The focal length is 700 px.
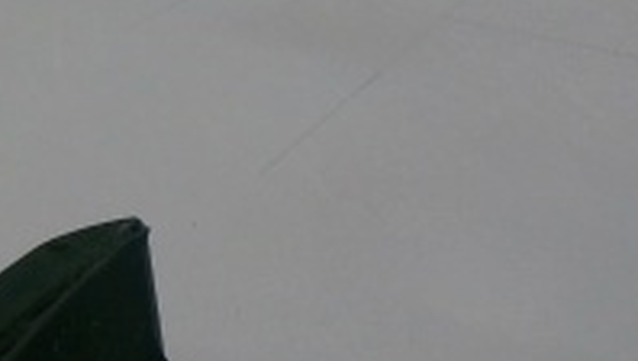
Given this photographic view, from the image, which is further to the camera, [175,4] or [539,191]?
[175,4]

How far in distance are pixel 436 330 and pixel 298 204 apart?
6.5 cm

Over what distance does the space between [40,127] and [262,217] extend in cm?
9.9

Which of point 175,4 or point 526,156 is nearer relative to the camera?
point 526,156

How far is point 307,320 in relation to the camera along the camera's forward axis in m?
0.181

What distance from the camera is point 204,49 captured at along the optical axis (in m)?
0.310

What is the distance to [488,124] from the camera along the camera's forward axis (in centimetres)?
24.8

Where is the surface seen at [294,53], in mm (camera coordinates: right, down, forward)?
(-9, -53, 301)

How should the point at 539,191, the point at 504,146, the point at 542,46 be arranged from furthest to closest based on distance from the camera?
the point at 542,46, the point at 504,146, the point at 539,191

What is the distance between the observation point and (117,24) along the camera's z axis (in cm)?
33.4

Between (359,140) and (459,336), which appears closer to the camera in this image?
(459,336)

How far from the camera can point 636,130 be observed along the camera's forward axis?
0.239 metres

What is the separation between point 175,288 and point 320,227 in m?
0.044

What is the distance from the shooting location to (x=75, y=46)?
31.8cm

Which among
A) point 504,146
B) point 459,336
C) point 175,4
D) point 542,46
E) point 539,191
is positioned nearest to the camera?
point 459,336

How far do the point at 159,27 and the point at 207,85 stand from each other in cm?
6.1

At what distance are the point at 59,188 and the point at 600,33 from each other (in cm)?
22.5

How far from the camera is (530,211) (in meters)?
0.208

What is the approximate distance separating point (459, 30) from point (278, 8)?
8.6 cm

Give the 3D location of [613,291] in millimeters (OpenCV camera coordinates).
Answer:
(80, 30, 178)

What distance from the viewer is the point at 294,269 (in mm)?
197

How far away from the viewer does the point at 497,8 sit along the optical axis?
328mm

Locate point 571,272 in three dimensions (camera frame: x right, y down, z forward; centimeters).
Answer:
(7.0, 2.5, 18.6)
